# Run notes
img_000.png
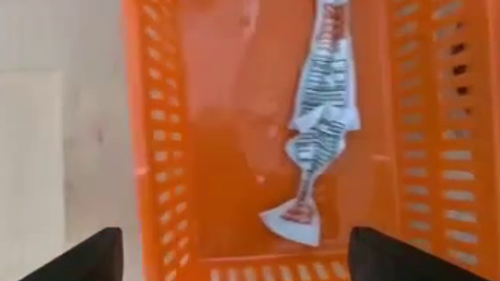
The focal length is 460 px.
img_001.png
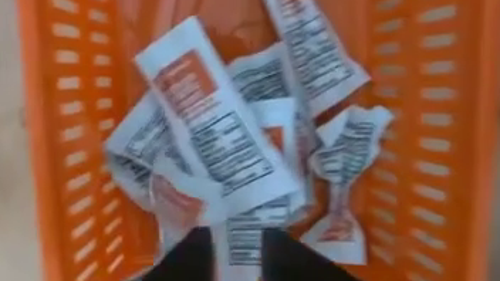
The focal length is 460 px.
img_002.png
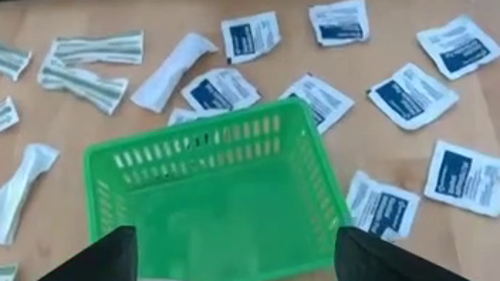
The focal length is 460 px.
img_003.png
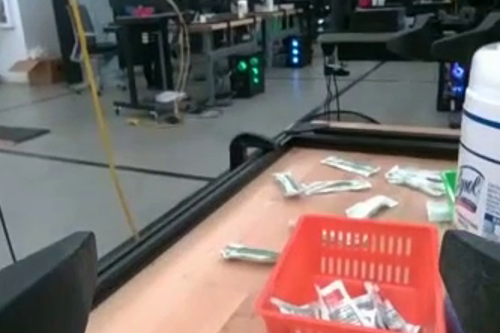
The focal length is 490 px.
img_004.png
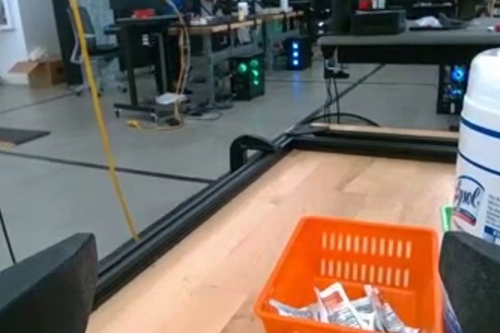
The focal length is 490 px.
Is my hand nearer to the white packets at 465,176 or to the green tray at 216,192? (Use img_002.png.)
The green tray

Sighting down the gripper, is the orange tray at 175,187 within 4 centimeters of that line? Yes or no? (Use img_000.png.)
Yes

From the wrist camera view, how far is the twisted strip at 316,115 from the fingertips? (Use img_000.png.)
Approx. 9 centimeters

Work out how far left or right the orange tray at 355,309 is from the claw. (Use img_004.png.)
Right by 9 centimeters

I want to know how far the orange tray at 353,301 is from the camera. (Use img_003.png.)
Approx. 37 centimeters

